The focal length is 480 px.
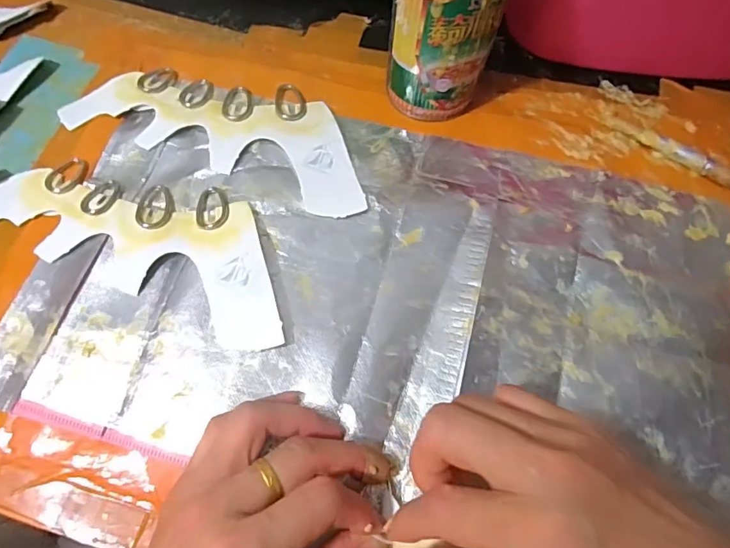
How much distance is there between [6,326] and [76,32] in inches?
9.11

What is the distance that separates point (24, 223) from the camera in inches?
11.13

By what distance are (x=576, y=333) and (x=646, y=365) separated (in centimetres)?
3.8

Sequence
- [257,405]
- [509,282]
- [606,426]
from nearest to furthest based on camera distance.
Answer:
[257,405], [606,426], [509,282]

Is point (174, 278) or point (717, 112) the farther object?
point (717, 112)

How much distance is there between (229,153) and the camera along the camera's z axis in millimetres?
307

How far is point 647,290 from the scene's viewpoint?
286mm

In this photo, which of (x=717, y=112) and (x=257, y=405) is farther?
(x=717, y=112)

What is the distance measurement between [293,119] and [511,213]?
15.5 centimetres

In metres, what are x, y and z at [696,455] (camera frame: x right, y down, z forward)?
(0.166, 0.091, 0.257)

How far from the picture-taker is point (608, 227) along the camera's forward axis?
0.302 m

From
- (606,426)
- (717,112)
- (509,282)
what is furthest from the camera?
(717,112)

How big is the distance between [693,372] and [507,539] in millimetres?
166

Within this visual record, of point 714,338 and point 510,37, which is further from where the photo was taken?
point 510,37

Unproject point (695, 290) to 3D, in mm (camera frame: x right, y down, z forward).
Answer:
(190, 9, 291)

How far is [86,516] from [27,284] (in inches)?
5.27

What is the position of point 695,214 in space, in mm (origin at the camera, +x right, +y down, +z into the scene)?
(203, -37, 309)

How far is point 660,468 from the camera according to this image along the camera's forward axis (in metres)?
0.256

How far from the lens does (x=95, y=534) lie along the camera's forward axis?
0.743 feet

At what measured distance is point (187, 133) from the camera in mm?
317

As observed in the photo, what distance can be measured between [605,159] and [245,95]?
24.5 centimetres

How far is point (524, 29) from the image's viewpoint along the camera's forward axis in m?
0.345

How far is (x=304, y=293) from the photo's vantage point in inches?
10.89
